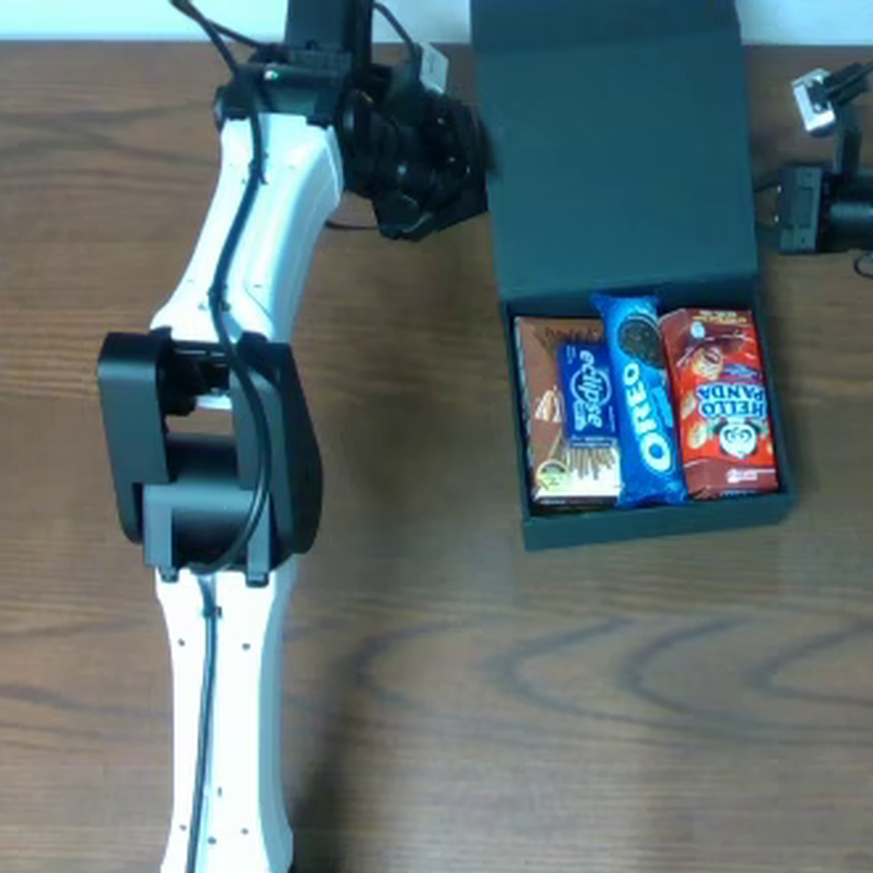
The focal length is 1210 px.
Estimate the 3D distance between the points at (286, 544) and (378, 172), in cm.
31.5
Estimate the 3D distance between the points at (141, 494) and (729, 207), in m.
0.495
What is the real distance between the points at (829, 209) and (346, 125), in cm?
34.6
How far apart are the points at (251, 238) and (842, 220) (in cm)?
42.5
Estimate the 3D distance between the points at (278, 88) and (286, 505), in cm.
26.9
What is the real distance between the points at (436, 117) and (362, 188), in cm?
7.9
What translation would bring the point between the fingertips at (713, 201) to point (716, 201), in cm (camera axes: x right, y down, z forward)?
0.2, 0.1, -0.5
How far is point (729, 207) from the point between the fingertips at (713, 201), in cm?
1.7
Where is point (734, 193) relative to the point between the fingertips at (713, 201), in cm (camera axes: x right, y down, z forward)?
1.5, -0.3, -1.5
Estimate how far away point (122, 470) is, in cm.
61.1
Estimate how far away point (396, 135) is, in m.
0.837
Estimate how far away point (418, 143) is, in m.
0.852
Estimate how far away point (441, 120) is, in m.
0.866
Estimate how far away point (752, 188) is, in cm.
90.5
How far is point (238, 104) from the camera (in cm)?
70.9
